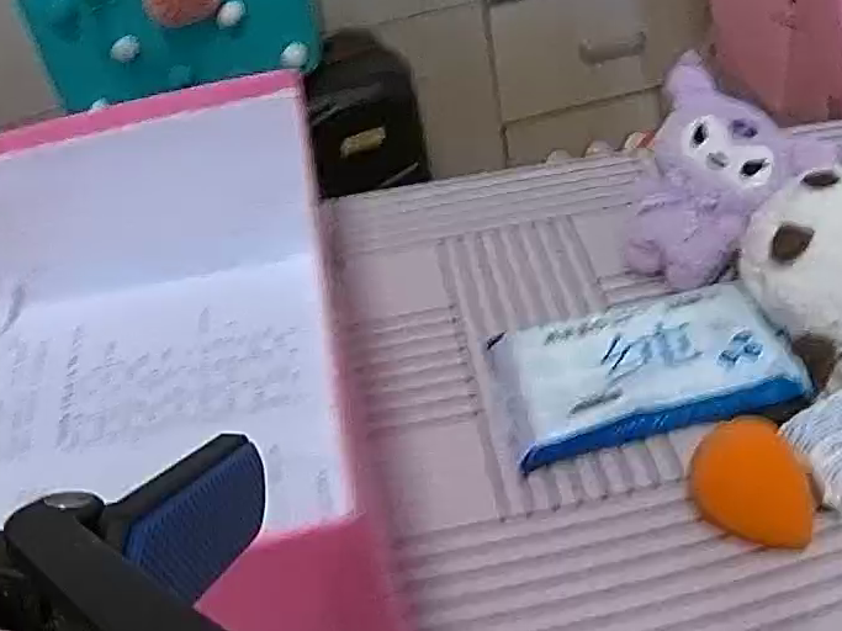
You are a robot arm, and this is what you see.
Guess how far the orange sponge at <753, 486> is from the lens. I need it in centimetres. around 32.3 centimetres
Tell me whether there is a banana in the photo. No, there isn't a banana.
How do the purple plush at <698, 178> and the striped pink mat at <538, 578> compare, which is closer to the camera? the striped pink mat
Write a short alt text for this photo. A gripper reaches over an open pink box beside plush toys and a blue-and-white packet on a ribbed pink surface.
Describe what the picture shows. A black gripper finger with a blue pad is in front of an open pink box with a white interior, while a blue-and-white packet, an orange teardrop-shaped object and plush toys rest on a pale pink ribbed surface.
